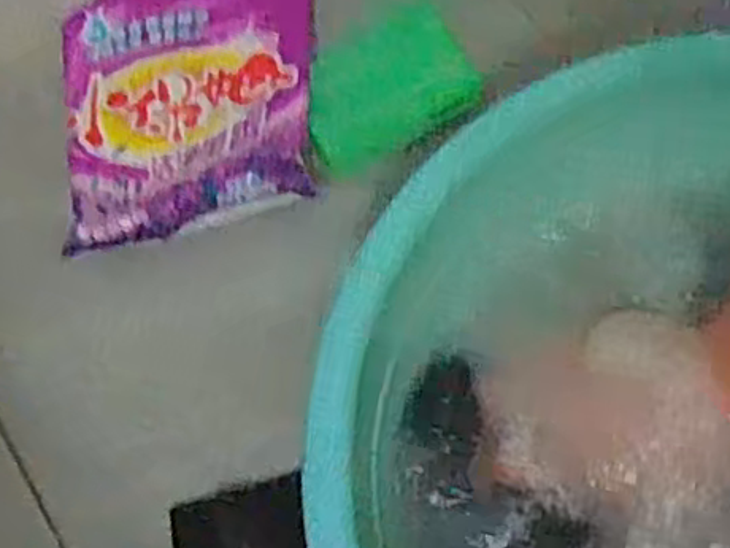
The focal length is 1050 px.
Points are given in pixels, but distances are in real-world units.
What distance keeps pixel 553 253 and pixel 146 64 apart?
28.2cm

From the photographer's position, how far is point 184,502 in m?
0.567

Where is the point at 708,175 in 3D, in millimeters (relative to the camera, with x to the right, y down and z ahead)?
(165, -47, 502)

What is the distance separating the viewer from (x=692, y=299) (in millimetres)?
522

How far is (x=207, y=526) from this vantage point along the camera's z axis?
0.563 meters

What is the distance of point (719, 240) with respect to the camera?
0.513 m

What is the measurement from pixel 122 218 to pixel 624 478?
31.6 cm

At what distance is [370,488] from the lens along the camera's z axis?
0.469m

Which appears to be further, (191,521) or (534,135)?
(191,521)

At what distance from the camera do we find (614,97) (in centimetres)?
49.3

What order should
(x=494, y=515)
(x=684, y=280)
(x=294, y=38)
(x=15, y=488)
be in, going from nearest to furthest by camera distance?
(x=494, y=515), (x=684, y=280), (x=15, y=488), (x=294, y=38)

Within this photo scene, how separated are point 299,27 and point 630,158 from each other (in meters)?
0.234

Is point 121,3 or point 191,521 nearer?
point 191,521

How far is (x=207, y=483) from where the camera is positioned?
1.873 feet

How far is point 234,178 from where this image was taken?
22.98 inches

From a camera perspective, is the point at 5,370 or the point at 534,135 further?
the point at 5,370

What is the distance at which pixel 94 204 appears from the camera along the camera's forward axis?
0.609 metres

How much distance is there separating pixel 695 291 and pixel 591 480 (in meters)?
0.118

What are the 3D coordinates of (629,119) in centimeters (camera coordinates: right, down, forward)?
(12.6, -7.3, 49.8)

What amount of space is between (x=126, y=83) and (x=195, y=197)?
0.102 metres

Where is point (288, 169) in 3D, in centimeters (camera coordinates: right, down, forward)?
(-4.3, -5.8, 58.5)

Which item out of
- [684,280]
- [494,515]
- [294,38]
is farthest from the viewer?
[294,38]

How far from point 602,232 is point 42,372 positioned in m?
0.327
